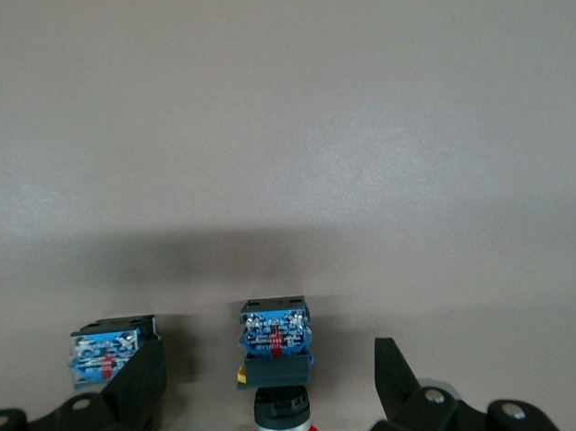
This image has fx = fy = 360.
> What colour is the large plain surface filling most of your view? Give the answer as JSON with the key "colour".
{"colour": "grey"}
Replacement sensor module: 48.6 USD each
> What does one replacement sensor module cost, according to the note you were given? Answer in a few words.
48.6 USD
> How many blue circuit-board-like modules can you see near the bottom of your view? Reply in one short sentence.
I can see two of them.
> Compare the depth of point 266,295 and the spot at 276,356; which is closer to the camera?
The spot at 276,356.
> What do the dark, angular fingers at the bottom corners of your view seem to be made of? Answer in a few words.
Probably black plastic
